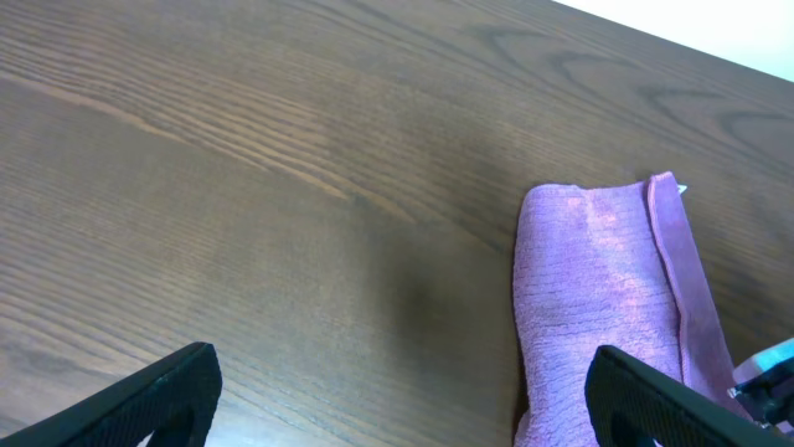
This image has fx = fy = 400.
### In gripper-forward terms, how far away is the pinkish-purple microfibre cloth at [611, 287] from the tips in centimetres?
Roughly 22.2 cm

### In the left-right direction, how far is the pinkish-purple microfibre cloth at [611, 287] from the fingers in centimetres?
18.6 cm right

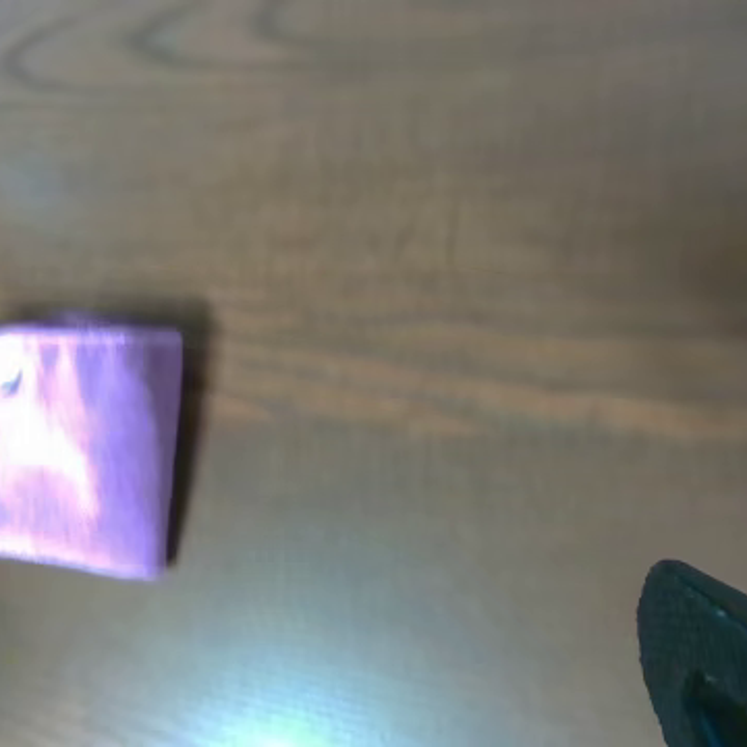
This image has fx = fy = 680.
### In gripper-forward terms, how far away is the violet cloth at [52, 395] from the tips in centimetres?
Roughly 21.2 cm

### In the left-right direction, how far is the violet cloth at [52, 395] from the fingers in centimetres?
12.0 cm left

